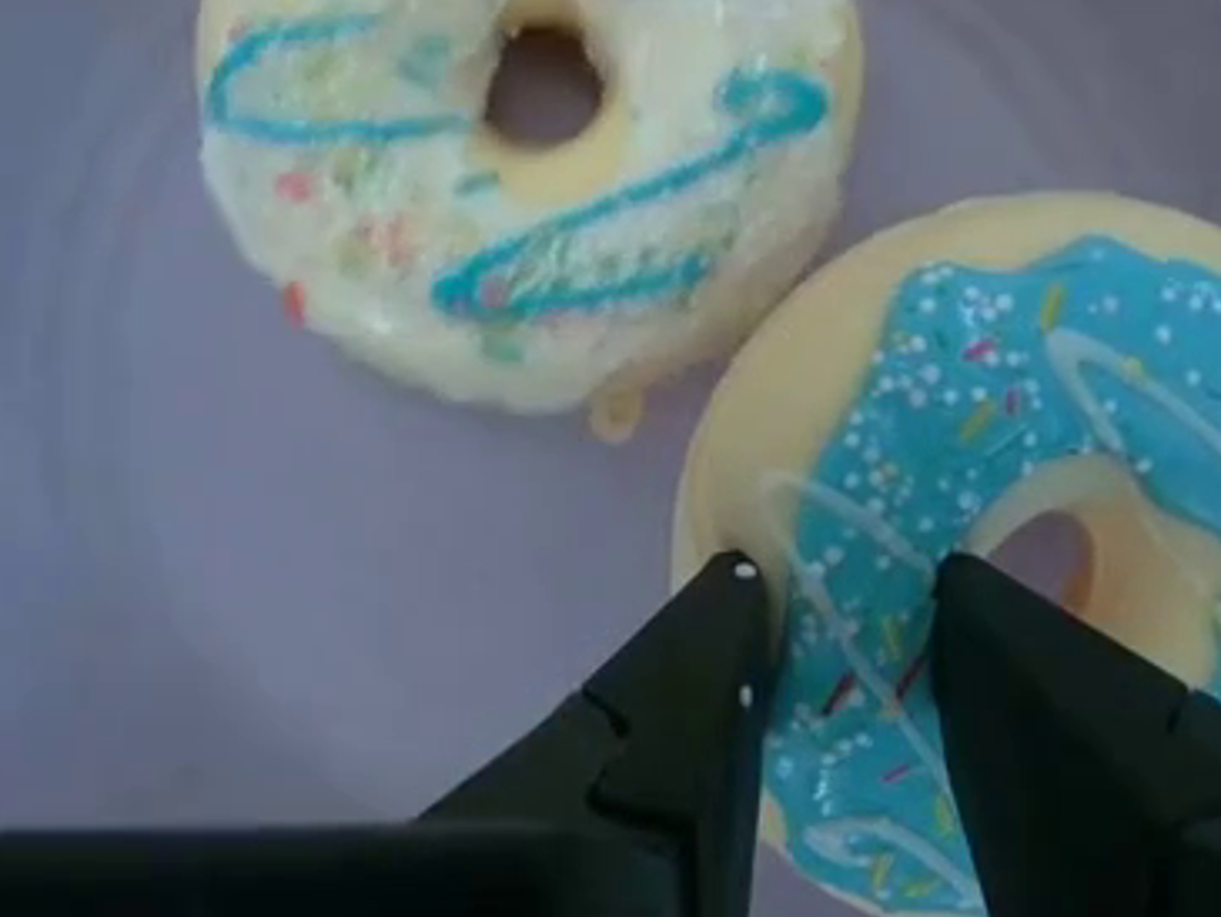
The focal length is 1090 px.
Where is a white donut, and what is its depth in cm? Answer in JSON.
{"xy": [526, 272], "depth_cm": 12.7}
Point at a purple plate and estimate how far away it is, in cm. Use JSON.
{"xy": [239, 580], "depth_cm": 15.9}
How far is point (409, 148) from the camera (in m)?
0.13
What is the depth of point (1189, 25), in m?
0.15
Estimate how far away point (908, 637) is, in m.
0.10
